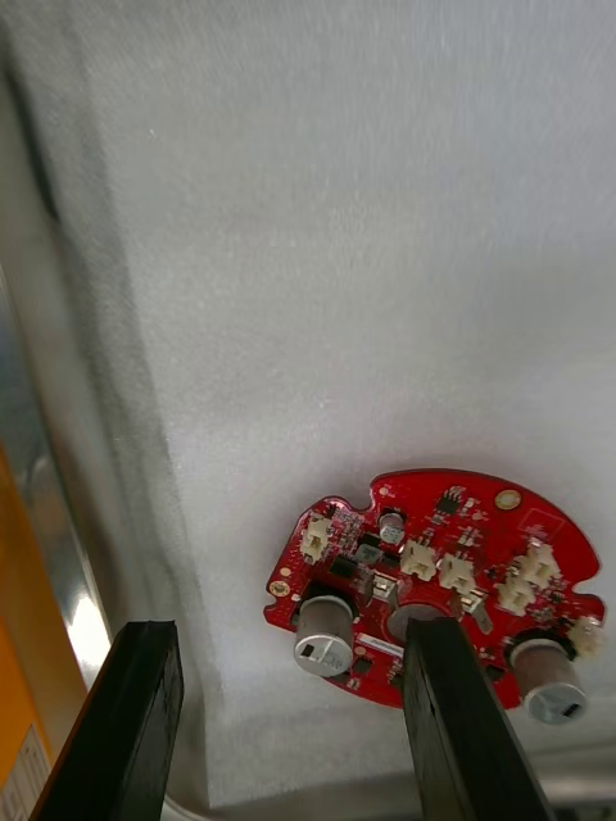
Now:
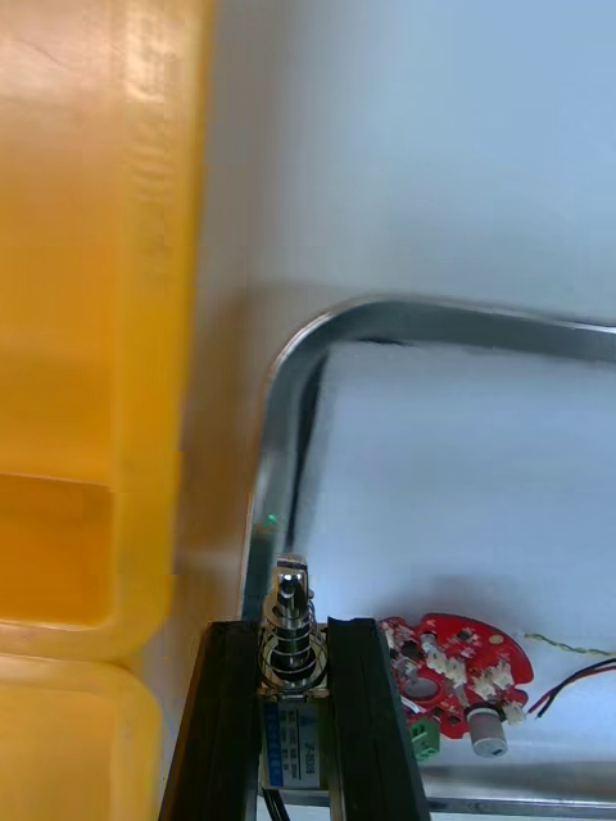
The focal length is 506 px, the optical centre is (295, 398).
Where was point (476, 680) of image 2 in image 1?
[501, 587]
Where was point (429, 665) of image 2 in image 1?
[405, 569]
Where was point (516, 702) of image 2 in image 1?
[586, 618]
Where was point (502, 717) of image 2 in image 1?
[569, 651]
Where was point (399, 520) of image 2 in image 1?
[283, 321]
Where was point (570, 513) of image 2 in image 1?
[580, 244]
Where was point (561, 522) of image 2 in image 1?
[569, 266]
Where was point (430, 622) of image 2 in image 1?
[385, 491]
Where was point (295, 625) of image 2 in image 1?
moved
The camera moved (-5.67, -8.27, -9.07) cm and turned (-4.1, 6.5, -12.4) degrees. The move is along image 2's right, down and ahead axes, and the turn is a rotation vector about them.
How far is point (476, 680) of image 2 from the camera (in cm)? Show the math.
Same point in image 1: (501, 587)
Lens distortion: small
With the camera's turn undone = (501, 587) rotated by (4.1, -6.5, 12.4) degrees = (395, 573)
Shift in y = 573 − 680 = -107 px
Pixels from centre = 573 − 398 = 175 px
Depth = (focal length × move down − pixels from centre × move ahead) ÷ shift = (506 × (-8.27) − 175 × (-9.07)) ÷ (-107) = (-4184.62 − (-1587.25)) ÷ (-107) = -2597.37 ÷ (-107) = 24.3 cm
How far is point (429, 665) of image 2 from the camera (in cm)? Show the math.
Same point in image 1: (405, 569)
Lens distortion: small
With the camera's turn undone = (405, 569) rotated by (4.1, -6.5, 12.4) degrees = (311, 540)
Shift in y = 540 − 665 = -125 px
Pixels from centre = 540 − 398 = 142 px
Depth = (focal length × move down − pixels from centre × move ahead) ÷ shift = (506 × (-8.27) − 142 × (-9.07)) ÷ (-125) = (-4184.62 − (-1287.94)) ÷ (-125) = -2896.68 ÷ (-125) = 23.2 cm
